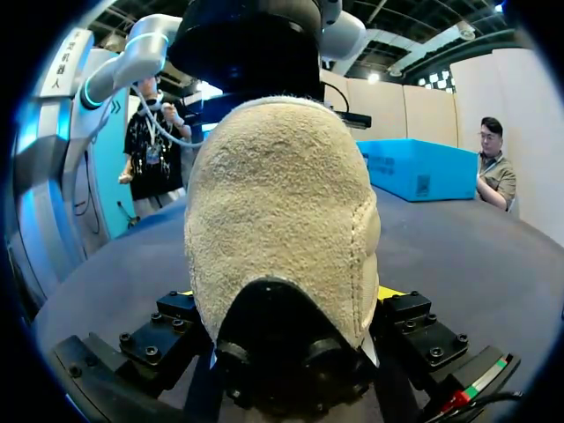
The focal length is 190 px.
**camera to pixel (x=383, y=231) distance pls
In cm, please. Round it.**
about 24 centimeters

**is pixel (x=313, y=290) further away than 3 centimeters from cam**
yep

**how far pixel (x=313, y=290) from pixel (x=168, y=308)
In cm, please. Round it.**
about 7 centimeters

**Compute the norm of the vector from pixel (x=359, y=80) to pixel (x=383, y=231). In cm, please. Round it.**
about 256 centimeters

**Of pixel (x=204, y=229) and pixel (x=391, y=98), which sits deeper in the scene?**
pixel (x=391, y=98)

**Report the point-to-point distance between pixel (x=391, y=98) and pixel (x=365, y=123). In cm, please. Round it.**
about 263 centimeters

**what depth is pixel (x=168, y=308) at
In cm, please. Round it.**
about 6 centimeters

